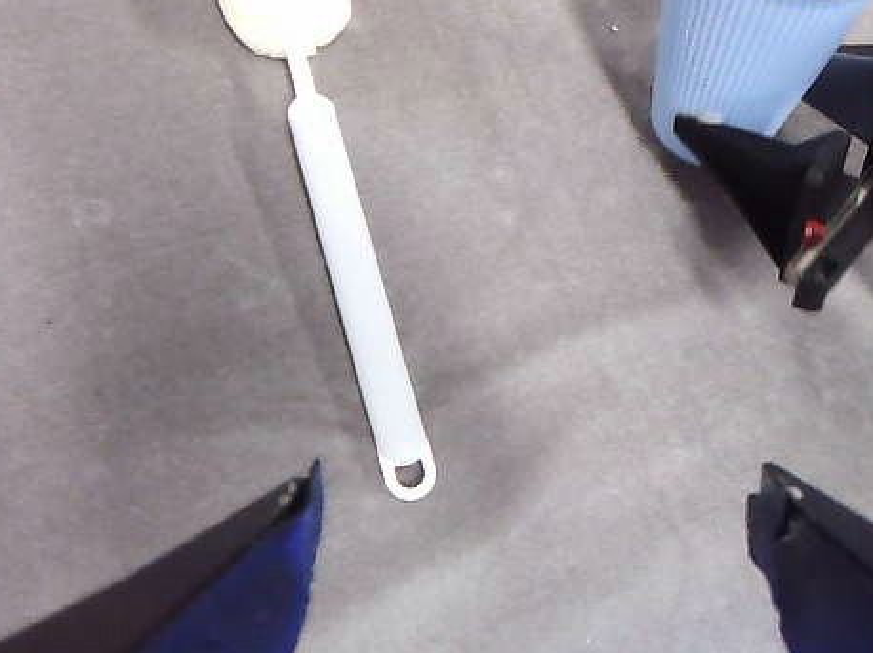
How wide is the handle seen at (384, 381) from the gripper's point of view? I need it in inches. Approx. 0.7 inches.
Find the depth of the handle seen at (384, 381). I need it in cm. Approx. 32.2 centimeters.
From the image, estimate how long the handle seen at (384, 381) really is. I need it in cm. Approx. 16.8 centimeters.
